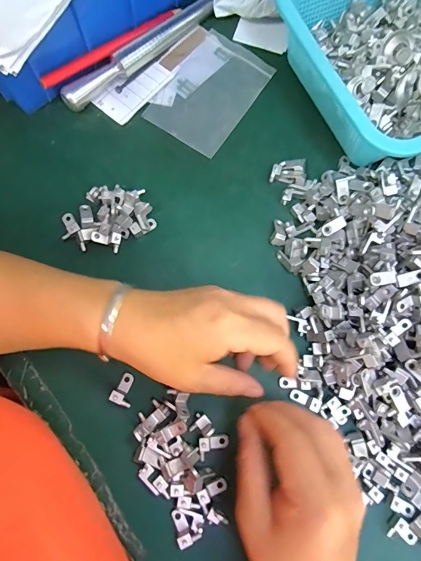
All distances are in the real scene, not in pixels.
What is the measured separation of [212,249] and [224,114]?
0.446ft

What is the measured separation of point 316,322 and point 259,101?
0.221 metres

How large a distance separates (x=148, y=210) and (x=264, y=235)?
106 millimetres

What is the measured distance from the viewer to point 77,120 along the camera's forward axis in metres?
0.336

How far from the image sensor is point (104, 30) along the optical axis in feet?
1.039

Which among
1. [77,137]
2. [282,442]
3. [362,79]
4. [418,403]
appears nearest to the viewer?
[282,442]

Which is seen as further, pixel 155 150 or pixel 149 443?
pixel 155 150

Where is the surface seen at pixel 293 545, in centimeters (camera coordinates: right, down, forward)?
(4.4, 14.2, 18.9)

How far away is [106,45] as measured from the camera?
328 mm

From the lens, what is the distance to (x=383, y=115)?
306 millimetres

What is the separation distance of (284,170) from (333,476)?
24.7 cm

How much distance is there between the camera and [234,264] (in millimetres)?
309

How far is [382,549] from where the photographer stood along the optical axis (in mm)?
269

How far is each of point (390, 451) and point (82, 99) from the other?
0.399 metres

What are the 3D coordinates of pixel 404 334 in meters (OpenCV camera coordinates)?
(0.155, 0.043, 0.285)

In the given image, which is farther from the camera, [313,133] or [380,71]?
[313,133]

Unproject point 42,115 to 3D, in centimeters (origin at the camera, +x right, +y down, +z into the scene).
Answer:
(-15.7, -15.5, 33.3)

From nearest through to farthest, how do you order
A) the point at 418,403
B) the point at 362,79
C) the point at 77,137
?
the point at 418,403 < the point at 362,79 < the point at 77,137

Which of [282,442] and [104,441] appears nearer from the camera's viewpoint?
[282,442]

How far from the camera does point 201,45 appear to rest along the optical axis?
357 mm

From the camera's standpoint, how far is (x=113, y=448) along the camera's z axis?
0.276 meters

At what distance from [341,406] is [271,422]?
0.282 feet

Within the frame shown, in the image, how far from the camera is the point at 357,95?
303 millimetres
